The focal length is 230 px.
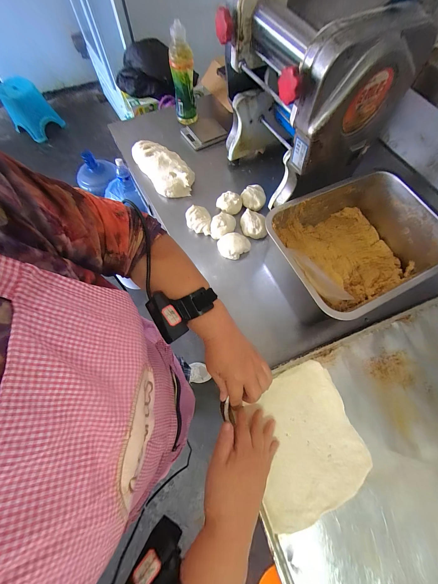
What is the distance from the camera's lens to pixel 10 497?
0.14m

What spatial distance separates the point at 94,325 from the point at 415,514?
1.737 feet

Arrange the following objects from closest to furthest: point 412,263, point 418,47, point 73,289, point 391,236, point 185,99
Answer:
point 73,289
point 418,47
point 412,263
point 391,236
point 185,99

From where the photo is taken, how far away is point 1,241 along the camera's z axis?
17.3 cm

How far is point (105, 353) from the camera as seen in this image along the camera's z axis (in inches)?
8.83

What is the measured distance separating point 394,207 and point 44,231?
0.68m

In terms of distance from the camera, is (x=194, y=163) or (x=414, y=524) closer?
(x=414, y=524)

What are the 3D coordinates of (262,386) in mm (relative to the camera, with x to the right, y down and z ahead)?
(68, 146, 343)

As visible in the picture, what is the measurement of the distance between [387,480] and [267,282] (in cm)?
41.8

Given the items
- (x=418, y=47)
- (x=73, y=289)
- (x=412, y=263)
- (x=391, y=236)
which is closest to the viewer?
(x=73, y=289)

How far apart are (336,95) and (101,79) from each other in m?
1.96

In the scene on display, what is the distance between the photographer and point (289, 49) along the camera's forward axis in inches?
15.63

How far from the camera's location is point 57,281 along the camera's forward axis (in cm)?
20.3

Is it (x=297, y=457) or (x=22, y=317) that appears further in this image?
(x=297, y=457)

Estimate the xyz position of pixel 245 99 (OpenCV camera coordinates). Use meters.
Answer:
(0.066, -0.466, 0.556)

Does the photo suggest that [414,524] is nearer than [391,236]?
Yes

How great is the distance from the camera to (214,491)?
0.25m

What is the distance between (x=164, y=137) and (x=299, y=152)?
527 millimetres

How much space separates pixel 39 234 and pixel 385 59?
20.90 inches

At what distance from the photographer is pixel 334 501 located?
32.2cm

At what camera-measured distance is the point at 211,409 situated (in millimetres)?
1187

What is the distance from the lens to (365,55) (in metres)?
0.34

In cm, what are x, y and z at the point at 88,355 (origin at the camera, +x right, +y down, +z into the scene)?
(-12.0, 5.9, 21.0)
